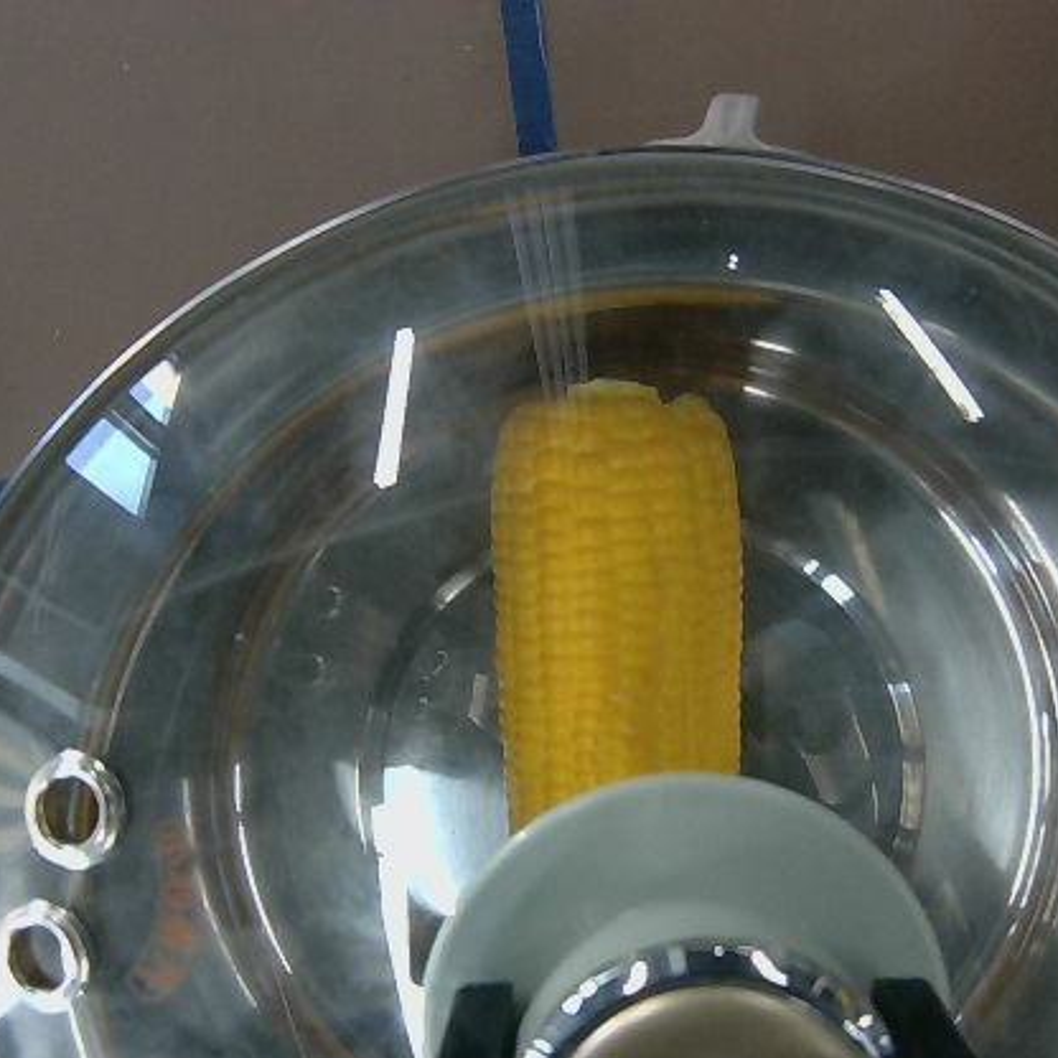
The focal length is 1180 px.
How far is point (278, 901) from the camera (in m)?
0.241
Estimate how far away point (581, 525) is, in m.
0.226
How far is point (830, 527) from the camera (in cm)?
27.7
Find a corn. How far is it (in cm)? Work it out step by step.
Position in the image: (611, 497)
Endpoints: (497, 607), (741, 598)
Size in the image = sqrt((741 - 497)^2 + (607 - 598)^2) = 244 px
Real size: about 4.9 cm
Depth = focal length * real size / size in the image = 1180 * 4.9 / 244 = 23.7 cm
